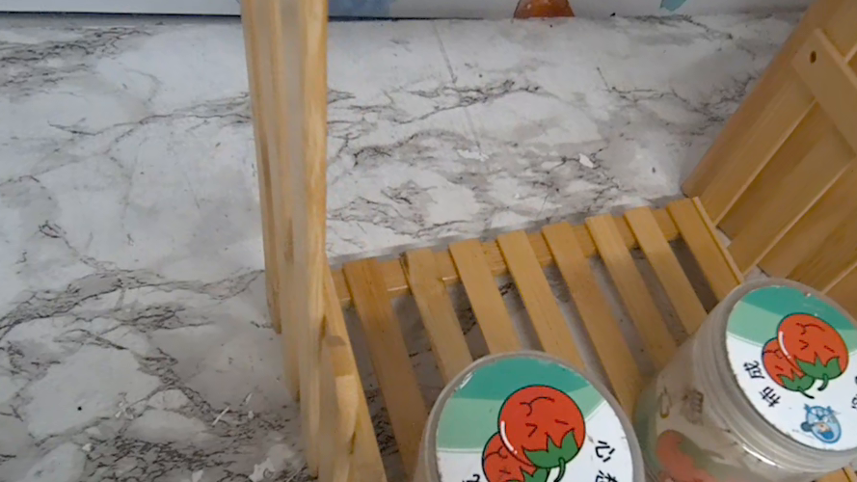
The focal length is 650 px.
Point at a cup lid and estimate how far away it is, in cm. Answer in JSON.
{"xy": [534, 442], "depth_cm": 23.7}
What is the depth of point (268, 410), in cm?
33.2
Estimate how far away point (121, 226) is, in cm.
36.3
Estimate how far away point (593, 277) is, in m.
0.407
